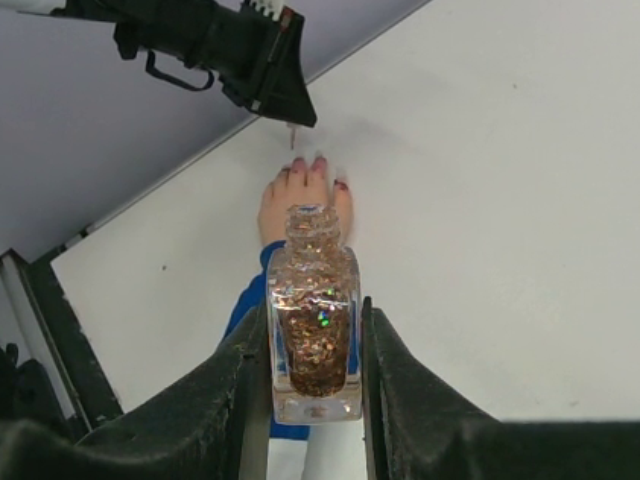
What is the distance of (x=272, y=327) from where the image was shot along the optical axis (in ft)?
0.412

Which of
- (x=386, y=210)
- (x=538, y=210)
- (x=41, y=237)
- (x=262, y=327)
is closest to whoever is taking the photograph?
(x=262, y=327)

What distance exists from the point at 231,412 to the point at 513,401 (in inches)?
14.34

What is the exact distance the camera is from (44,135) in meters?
0.668

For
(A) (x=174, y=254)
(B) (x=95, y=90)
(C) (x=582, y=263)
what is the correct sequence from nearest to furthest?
(C) (x=582, y=263) → (A) (x=174, y=254) → (B) (x=95, y=90)

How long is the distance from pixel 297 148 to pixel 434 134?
0.155 meters

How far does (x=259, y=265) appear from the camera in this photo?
1.878ft

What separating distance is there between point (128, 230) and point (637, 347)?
520 mm

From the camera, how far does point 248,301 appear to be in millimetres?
468

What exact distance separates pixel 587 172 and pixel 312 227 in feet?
1.525

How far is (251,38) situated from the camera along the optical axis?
0.531 m

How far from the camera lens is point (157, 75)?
1.872 ft

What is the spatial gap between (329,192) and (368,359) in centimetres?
48.6

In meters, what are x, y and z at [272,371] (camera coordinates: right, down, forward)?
(-0.010, 0.028, 0.128)

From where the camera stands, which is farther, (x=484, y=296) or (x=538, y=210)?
(x=538, y=210)

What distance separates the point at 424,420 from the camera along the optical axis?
0.263 ft

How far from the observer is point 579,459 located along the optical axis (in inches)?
1.25

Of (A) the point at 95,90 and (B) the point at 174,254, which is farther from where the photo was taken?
(A) the point at 95,90

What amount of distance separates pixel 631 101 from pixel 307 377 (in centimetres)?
55.6

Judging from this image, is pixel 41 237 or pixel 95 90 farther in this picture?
pixel 41 237

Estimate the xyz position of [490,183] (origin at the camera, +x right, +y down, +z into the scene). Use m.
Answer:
(0.158, -0.053, 0.549)

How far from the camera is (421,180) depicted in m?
0.580

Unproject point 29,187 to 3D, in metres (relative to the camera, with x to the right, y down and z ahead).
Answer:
(-0.330, -0.060, 0.689)
